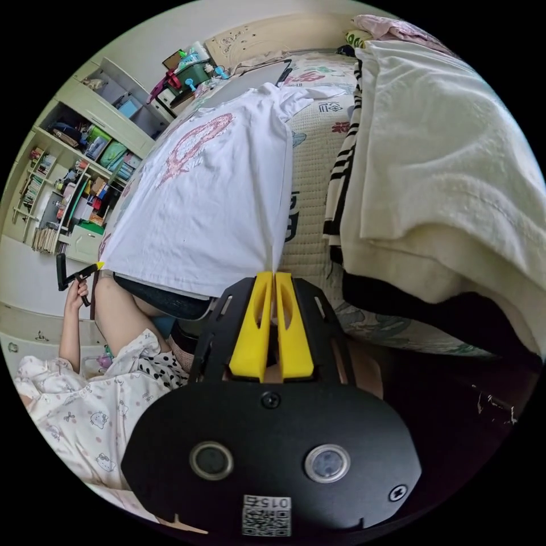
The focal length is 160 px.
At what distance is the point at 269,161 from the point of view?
0.415m

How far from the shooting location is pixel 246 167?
435mm

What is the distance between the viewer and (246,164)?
43.9cm
